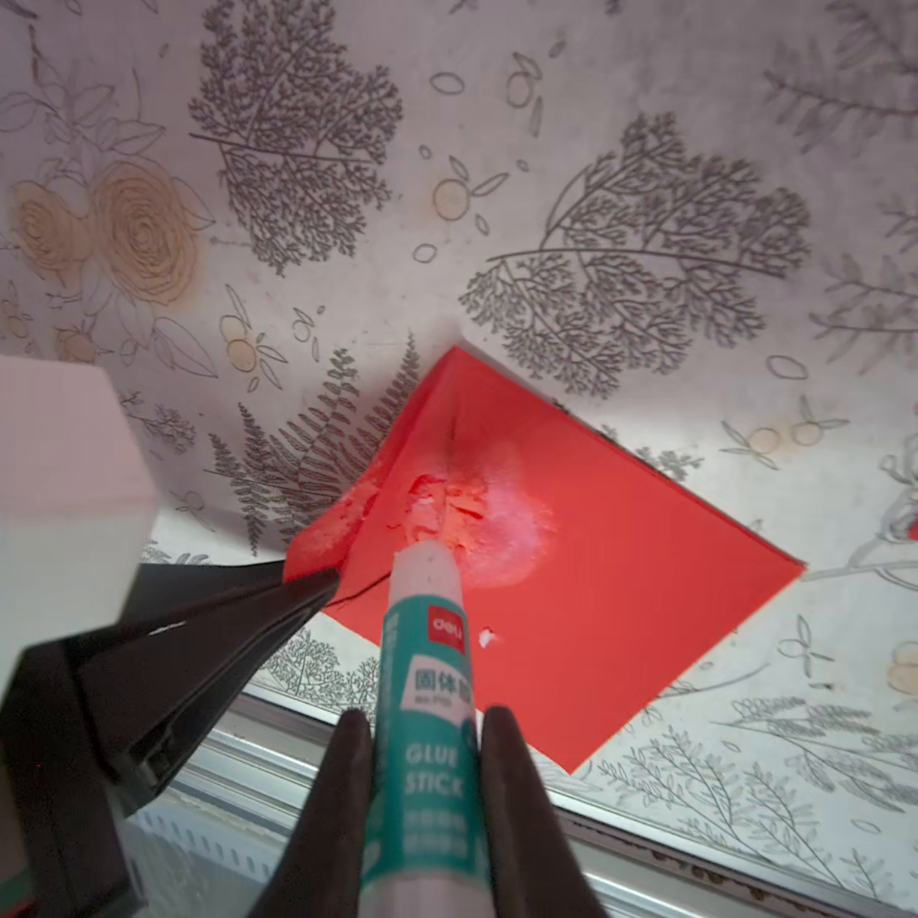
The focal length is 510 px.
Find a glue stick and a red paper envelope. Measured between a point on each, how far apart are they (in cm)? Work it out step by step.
Glue stick: pixel (424, 858), depth ≈ 6.4 cm
Red paper envelope: pixel (613, 575), depth ≈ 13.8 cm
Gap in the image plane ≈ 5.4 cm
Depth gap = 13.8 - 6.4 = 7.4 cm
Distance = √(gap in the image plane² + depth gap²) = √(5.4² + 7.4²) = 9.2 cm
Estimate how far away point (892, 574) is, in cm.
11.9
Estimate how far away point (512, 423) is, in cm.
12.7
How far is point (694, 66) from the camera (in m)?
0.091
